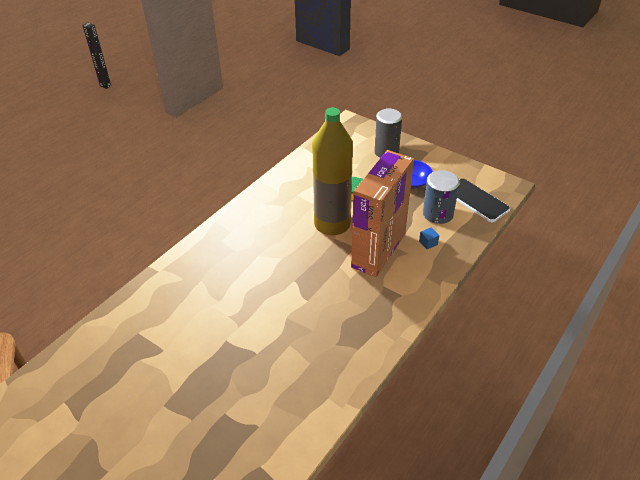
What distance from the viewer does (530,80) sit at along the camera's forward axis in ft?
12.107

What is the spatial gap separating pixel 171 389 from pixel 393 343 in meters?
0.439

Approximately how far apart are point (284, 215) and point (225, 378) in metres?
0.470

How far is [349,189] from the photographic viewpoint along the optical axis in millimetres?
1414

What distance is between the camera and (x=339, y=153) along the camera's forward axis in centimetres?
132.2

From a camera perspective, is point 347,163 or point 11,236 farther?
point 11,236

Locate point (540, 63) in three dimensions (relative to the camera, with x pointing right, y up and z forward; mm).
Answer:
(1334, 1068, 3828)

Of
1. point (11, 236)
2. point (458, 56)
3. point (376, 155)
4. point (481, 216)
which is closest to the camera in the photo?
point (481, 216)

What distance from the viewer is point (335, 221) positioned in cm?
145.4

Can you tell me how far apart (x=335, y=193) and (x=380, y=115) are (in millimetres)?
336

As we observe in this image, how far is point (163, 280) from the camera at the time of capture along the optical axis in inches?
54.72

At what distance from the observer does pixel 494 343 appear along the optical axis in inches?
93.10

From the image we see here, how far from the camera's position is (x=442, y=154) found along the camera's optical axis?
170.2cm

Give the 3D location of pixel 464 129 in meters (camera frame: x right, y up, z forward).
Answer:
(0.764, 0.585, 3.348)

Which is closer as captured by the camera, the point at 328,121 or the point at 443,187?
the point at 328,121

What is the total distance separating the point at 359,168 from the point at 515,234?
135.6 cm

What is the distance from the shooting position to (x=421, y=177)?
162.5cm

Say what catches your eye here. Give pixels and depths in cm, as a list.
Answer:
- bottle (332, 175): 135.9 cm
- phone (481, 201): 155.1 cm
